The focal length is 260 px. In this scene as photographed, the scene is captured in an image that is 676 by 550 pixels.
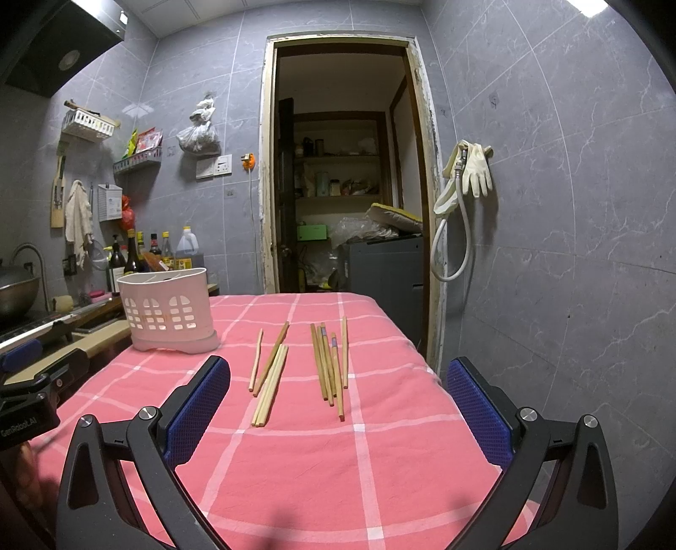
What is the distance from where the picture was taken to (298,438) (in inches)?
7.52

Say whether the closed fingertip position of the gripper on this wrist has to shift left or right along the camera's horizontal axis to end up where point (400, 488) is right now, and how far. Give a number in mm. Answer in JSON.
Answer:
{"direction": "right", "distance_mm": 43}

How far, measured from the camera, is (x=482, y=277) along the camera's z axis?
2.936 feet

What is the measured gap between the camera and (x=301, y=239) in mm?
2161

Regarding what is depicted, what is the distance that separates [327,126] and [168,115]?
5.271ft

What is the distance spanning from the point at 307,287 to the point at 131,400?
6.792 feet

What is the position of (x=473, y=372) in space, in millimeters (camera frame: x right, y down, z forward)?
(56, 36, 91)

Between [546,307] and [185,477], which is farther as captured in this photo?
[546,307]

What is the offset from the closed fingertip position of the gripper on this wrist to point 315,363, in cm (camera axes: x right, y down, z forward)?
(-2.8, 7.3, 21.1)

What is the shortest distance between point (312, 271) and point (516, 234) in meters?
1.85

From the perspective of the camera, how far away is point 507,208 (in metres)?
0.69

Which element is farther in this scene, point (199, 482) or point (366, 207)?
point (366, 207)

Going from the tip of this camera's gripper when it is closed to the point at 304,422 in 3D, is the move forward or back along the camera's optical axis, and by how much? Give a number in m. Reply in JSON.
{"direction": "forward", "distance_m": 0.085}

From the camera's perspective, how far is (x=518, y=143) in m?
0.56

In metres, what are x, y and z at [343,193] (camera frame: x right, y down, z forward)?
(0.070, -0.810, 2.258)

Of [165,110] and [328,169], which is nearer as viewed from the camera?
[165,110]

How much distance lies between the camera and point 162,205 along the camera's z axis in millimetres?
968

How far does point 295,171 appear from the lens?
2154mm

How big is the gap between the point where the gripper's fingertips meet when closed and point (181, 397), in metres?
0.08

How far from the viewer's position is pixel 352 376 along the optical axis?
29.9 centimetres

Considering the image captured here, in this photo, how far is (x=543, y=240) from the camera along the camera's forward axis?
0.54m

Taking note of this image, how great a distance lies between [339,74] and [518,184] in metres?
1.78

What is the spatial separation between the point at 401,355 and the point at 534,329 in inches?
21.57

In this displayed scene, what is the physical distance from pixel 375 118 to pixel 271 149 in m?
1.58

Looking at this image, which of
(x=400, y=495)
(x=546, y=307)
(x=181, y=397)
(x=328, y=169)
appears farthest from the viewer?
(x=328, y=169)

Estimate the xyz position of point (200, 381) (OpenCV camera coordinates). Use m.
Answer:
(-0.051, 0.037, 0.084)

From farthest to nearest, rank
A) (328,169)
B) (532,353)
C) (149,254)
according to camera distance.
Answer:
(328,169), (149,254), (532,353)
